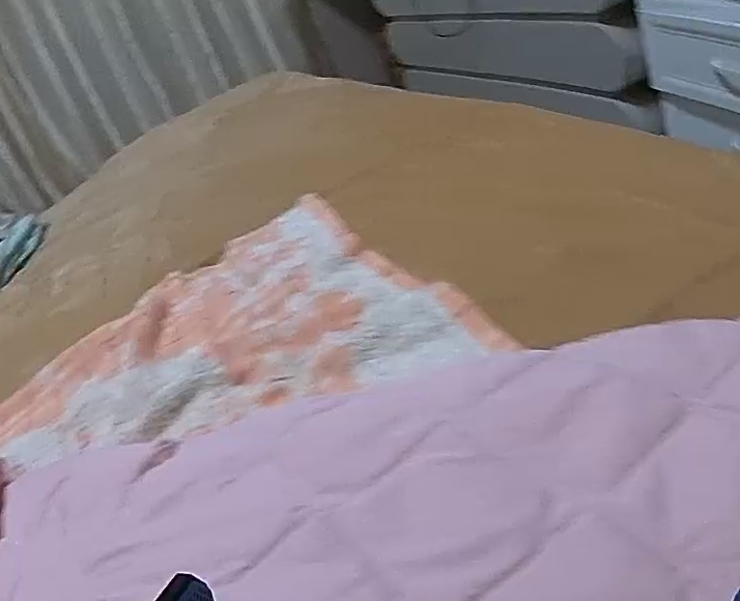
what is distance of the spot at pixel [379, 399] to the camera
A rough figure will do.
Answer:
33 centimeters.
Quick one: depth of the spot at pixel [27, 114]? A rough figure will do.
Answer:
232 centimeters.
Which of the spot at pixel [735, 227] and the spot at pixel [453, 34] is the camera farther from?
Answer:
The spot at pixel [453, 34].
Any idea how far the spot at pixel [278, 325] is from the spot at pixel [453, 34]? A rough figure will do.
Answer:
155 centimeters.
